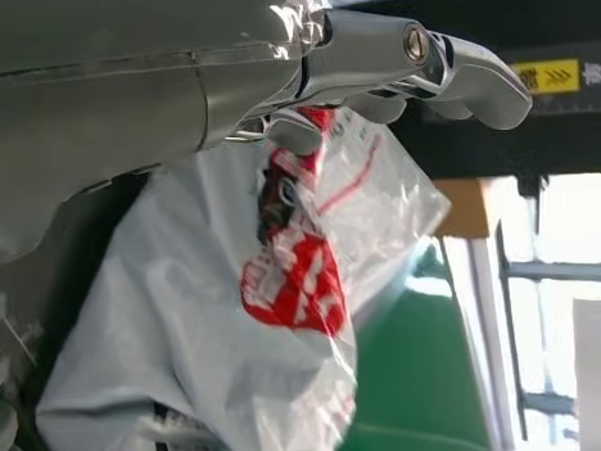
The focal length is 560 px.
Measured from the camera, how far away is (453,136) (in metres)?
0.416

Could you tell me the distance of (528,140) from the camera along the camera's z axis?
1.269ft

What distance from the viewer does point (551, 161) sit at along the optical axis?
0.385 metres

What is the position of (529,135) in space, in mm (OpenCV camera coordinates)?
(166, -66, 385)

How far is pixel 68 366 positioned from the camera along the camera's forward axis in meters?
0.270

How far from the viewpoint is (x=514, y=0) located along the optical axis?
0.351 metres

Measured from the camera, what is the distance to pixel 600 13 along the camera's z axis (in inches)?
12.90

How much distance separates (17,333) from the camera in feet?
0.851

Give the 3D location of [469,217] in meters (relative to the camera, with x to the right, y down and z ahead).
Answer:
(0.190, -0.009, 0.604)

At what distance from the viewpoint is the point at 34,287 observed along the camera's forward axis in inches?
10.53

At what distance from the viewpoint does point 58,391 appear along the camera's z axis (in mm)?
266

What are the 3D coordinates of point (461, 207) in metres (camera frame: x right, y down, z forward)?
(0.180, -0.020, 0.601)
